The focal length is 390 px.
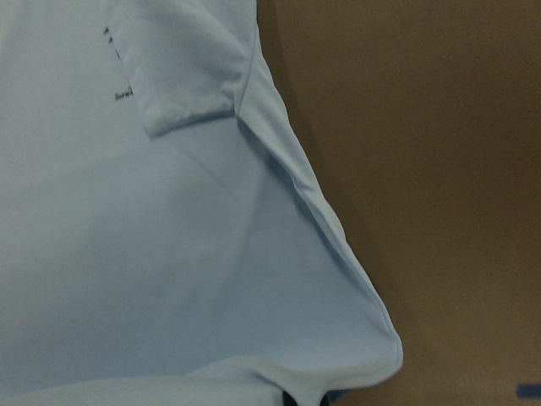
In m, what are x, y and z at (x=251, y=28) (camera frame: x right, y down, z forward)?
(-0.016, -0.137, 0.309)

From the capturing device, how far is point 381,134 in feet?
0.954

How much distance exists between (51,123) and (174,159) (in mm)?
131

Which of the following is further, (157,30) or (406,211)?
(157,30)

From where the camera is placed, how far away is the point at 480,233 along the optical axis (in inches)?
10.90

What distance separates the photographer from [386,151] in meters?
0.290

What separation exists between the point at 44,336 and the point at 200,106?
264mm

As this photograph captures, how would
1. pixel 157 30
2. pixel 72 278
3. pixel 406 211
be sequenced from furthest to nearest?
1. pixel 72 278
2. pixel 157 30
3. pixel 406 211

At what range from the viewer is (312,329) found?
12.10 inches

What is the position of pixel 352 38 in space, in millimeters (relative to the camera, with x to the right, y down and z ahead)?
(61, -122, 293)

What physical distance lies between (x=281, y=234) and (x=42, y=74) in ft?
0.877

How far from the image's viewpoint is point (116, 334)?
1.149 ft

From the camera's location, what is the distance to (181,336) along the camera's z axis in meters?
0.333

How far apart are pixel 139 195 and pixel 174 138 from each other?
0.060 meters

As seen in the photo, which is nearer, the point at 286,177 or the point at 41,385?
the point at 286,177

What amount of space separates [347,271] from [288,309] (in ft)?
0.183

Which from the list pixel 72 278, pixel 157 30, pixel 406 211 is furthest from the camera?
pixel 72 278

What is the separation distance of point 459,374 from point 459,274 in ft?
0.241

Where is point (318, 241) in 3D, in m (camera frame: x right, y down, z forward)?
(0.036, 0.031, 0.303)

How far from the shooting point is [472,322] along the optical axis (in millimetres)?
280

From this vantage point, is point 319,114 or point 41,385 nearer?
point 319,114

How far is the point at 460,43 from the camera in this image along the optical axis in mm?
275

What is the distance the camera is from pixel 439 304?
28.5 centimetres
